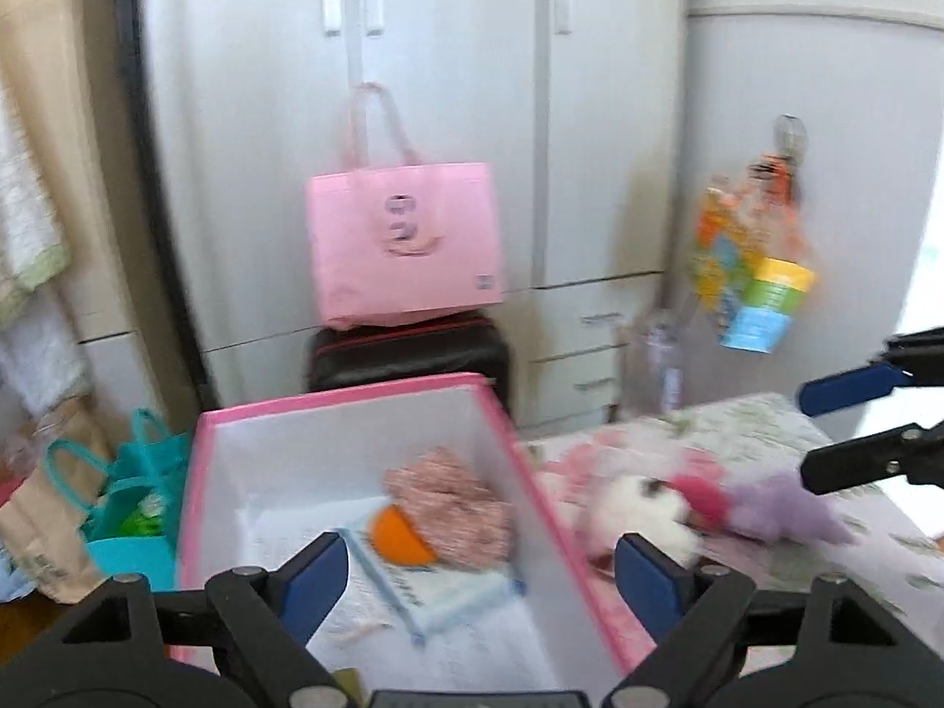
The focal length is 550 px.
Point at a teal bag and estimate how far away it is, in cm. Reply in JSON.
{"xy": [132, 505], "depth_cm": 86.9}
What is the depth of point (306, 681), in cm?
6.5
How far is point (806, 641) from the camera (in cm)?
6.6
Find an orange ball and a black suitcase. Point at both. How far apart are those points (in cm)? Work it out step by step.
Orange ball: pixel (400, 538), depth ≈ 34.8 cm
Black suitcase: pixel (408, 355), depth ≈ 90.7 cm
Gap across the image ≈ 19.0 cm
Depth gap = 90.7 − 34.8 = 55.9 cm
Total distance = √(gap across the image² + depth gap²) = √(19.0² + 55.9²) = 59.0 cm
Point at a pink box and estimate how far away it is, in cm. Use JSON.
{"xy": [540, 513], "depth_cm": 30.4}
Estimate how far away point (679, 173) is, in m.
1.117
